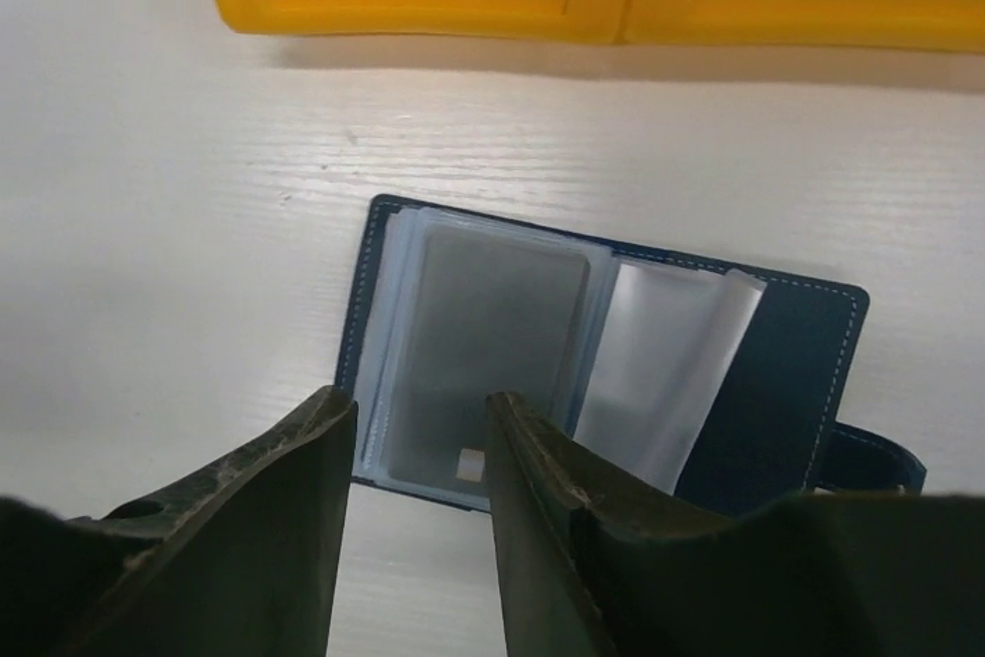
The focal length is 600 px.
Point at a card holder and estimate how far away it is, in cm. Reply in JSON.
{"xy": [483, 317], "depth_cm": 20.4}
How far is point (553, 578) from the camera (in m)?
0.078
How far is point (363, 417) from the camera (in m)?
0.215
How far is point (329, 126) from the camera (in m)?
0.213
